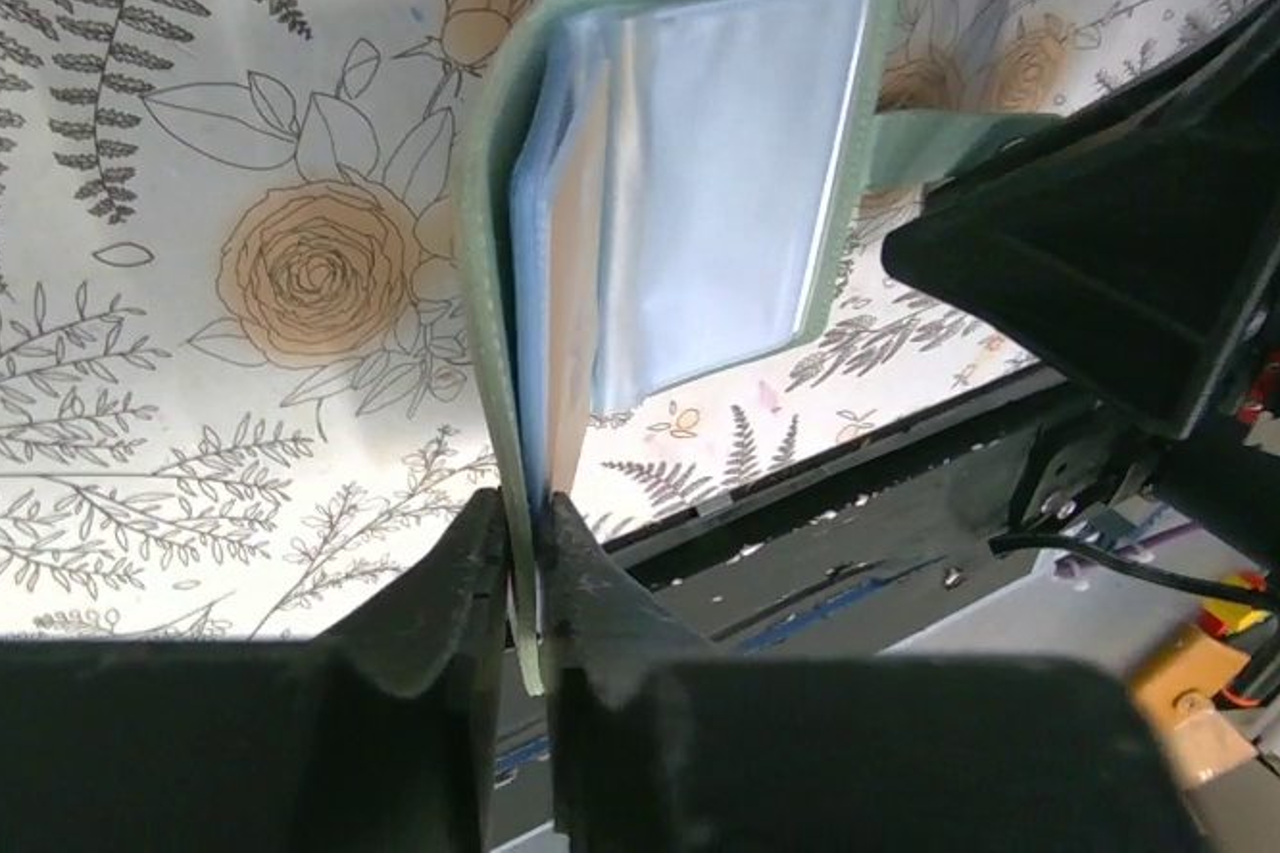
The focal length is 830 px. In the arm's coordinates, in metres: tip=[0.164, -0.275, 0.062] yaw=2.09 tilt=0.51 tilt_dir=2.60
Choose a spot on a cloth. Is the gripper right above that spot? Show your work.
Cloth: at (95, 406)
Going straight down, the gripper lands at: (424, 362)
Error right in the image ≈ -0.067 m
Error up in the image ≈ 0.008 m (measured parallel to the ground, though from here the point appears below the landing spot)
Image right, in the arm's axes = (cos(yaw), sin(yaw)) = (cos(2.09), sin(2.09)) = (-0.496, 0.868)
Image up, in the arm's axes = (-sin(yaw), cos(yaw)) = (-0.868, -0.496)
Move = error right × image right + error up × image up = -0.067 × (-0.496, 0.868) + 0.008 × (-0.868, -0.496) = (0.026, -0.062) m
Goal = tip + move = (0.164, -0.275) + (0.026, -0.062) = (0.190, -0.337) m
Distance to move = √(0.026² + (-0.062)²) = 0.067 m
Lined up (within 0.02 m)? 0.067 ≥ 0.02, so no
